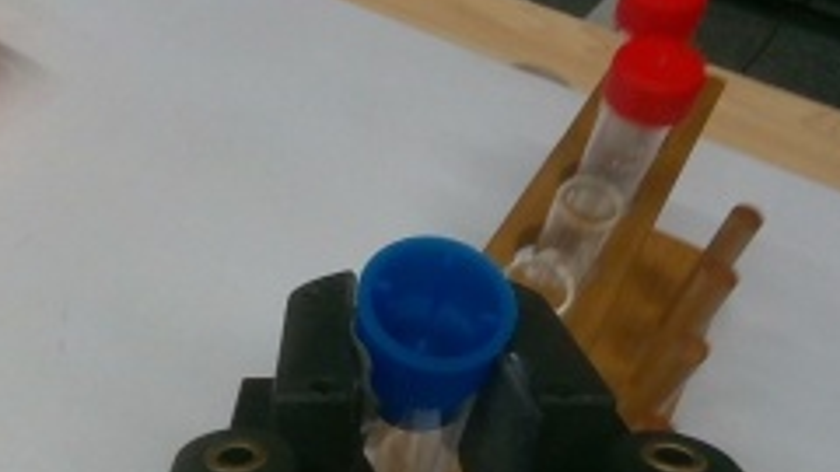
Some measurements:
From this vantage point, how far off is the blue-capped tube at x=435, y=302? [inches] 3.8 inches
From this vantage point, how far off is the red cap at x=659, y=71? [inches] 6.6 inches
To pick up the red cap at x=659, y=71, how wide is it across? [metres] 0.018 metres
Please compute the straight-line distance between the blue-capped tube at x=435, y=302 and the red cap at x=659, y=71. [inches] 4.2 inches
